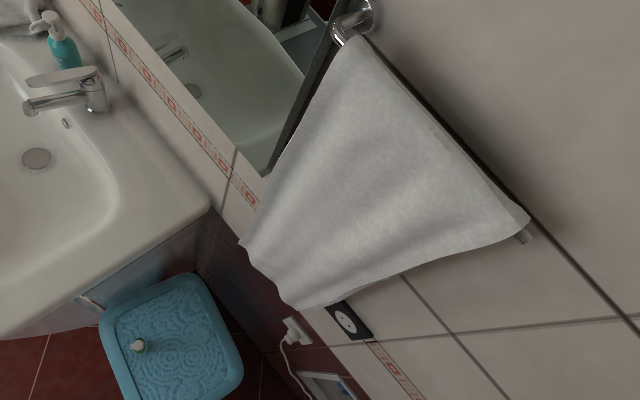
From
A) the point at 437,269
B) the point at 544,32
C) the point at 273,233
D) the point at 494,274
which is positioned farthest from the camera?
the point at 273,233

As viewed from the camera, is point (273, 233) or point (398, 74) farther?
point (273, 233)

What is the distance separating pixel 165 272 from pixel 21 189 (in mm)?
485

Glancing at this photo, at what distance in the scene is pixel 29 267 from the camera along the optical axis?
67.3cm

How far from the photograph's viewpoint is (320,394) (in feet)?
3.902

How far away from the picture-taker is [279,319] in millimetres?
999

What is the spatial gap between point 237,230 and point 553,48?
718 mm

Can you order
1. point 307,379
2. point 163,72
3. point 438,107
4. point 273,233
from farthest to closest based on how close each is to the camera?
point 307,379, point 163,72, point 273,233, point 438,107

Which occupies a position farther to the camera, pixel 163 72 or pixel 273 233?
pixel 163 72

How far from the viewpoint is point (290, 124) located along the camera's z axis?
1.393ft

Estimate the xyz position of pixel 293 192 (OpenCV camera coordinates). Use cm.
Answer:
(-3.2, -0.9, 42.8)

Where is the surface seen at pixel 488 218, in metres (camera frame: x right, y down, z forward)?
(0.115, 0.013, 0.244)

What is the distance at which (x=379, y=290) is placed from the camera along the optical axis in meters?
0.510

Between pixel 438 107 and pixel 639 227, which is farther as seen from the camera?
pixel 438 107

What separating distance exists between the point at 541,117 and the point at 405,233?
132 mm

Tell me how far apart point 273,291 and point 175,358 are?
0.335 metres

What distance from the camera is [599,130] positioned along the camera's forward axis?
0.215 m

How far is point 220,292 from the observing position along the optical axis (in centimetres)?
142.7

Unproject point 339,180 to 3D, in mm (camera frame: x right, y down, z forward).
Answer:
(19, -19, 343)

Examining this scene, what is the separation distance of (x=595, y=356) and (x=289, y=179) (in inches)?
13.27

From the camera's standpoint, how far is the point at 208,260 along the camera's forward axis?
1.250 metres

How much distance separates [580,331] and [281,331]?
0.872 meters

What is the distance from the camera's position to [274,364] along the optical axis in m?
1.452
